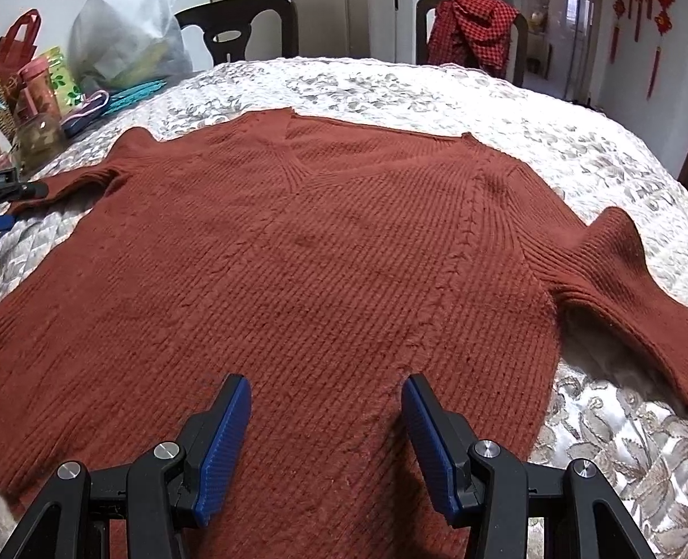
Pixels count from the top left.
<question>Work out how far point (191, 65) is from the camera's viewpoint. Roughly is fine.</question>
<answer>Around 30 in.</answer>
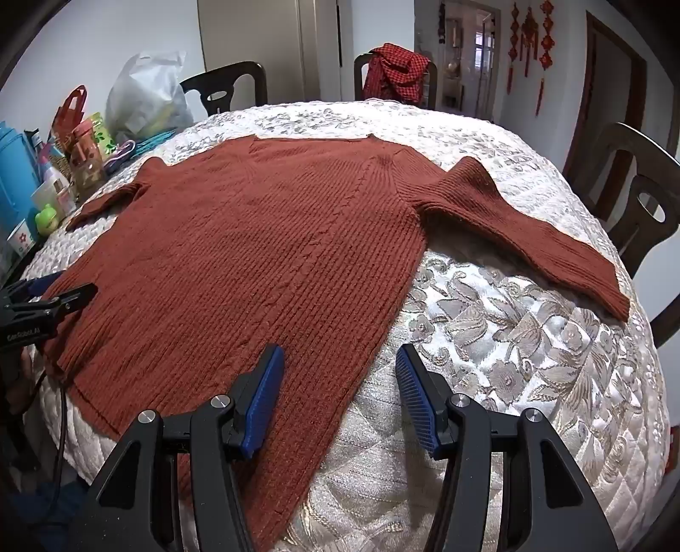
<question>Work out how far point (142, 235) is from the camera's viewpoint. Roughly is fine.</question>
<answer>Around 8 in.</answer>
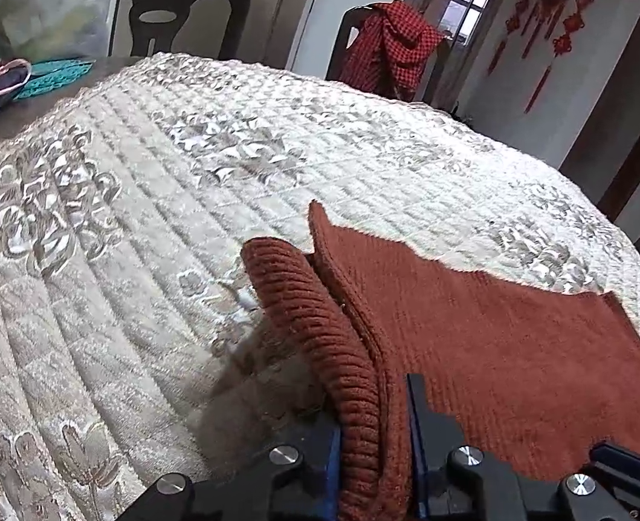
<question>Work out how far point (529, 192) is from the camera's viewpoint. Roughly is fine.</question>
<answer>Around 19 in.</answer>
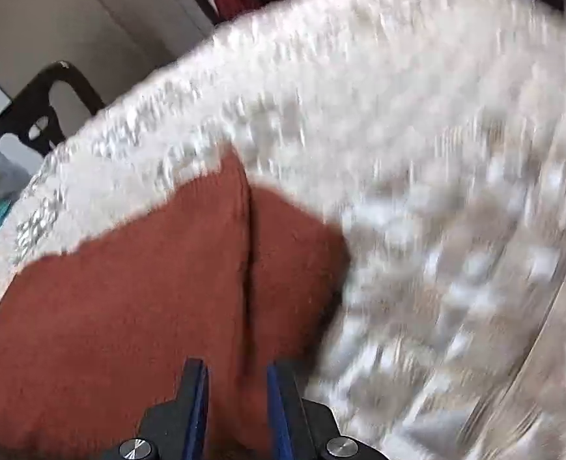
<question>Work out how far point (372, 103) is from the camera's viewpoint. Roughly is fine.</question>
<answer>Around 11 in.</answer>
